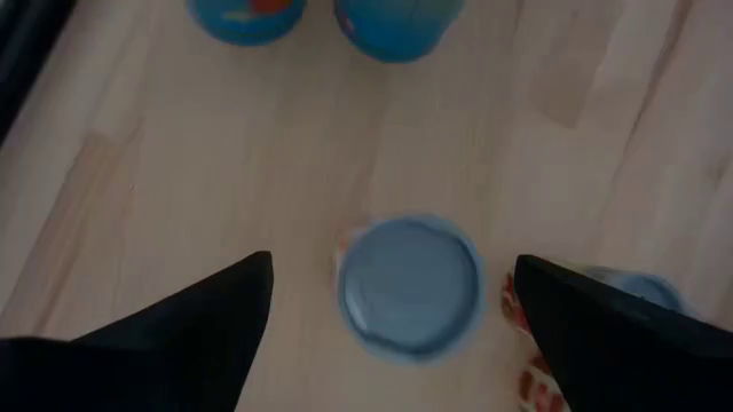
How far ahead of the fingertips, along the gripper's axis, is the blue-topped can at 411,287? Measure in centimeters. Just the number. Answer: 4.2
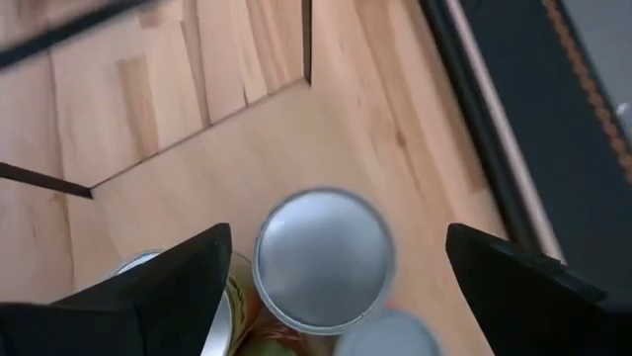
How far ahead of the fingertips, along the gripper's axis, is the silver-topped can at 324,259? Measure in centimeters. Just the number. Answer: 3.8
